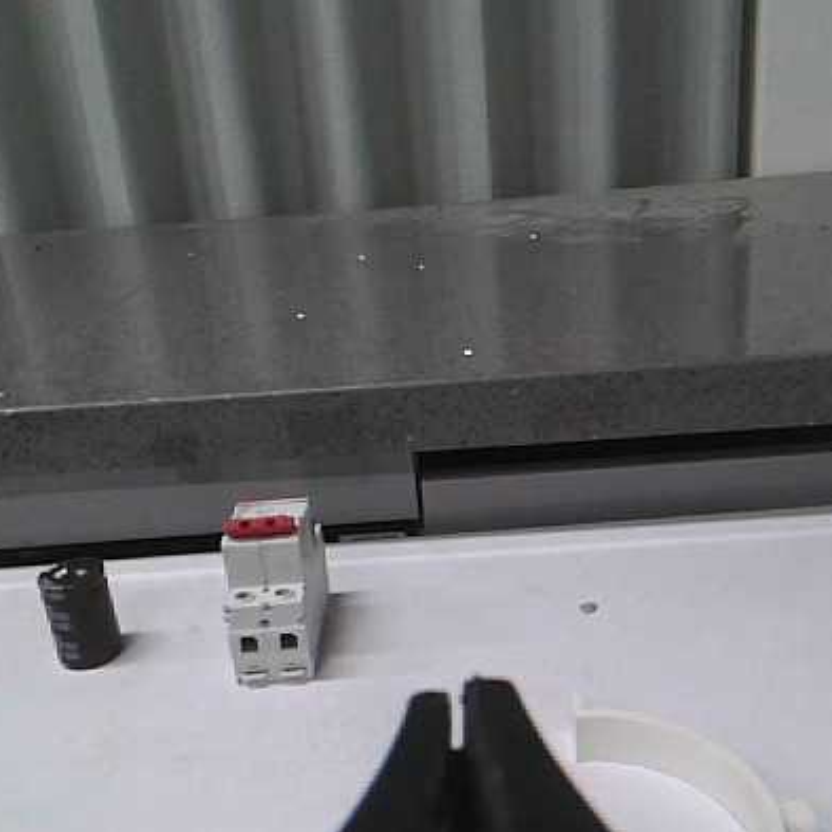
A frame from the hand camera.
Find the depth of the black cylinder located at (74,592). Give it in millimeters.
481 mm
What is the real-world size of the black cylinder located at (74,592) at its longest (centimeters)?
5.2 cm
